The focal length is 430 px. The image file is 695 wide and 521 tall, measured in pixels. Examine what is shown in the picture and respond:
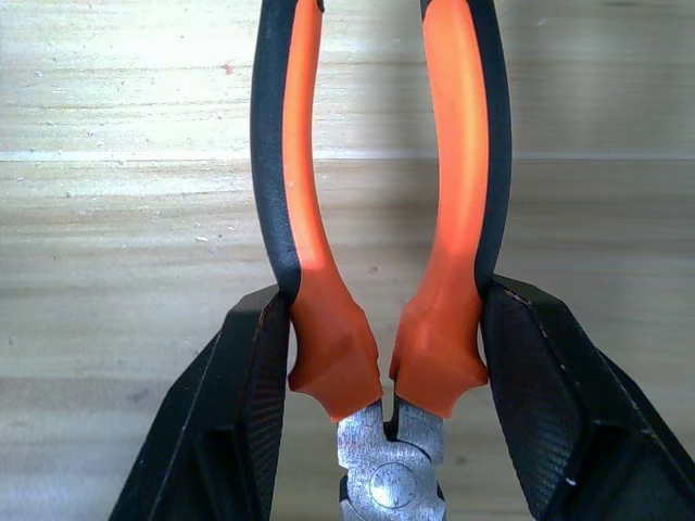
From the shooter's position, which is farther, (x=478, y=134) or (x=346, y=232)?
(x=346, y=232)

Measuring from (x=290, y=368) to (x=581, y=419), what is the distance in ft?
0.330

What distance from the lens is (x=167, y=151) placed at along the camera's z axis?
15.9cm

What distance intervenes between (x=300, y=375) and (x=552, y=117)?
5.02 inches

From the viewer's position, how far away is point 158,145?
6.25 inches

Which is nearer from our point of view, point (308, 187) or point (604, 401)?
point (604, 401)

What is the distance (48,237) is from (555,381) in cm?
17.3

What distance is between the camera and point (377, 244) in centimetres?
14.8

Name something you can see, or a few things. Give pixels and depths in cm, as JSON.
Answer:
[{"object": "pliers", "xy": [440, 293], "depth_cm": 8.7}]

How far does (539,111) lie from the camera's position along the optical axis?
0.150 metres

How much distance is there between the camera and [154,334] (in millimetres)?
156

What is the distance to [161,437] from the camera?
6.0 cm

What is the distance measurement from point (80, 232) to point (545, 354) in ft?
0.526

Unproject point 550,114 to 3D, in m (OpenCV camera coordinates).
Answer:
(0.074, -0.051, 0.150)

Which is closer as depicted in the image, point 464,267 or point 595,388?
point 595,388

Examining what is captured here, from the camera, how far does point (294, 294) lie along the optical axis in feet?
0.282

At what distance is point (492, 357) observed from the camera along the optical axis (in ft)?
0.297

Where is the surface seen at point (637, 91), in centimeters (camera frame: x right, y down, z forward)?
(10.7, -6.0, 15.2)
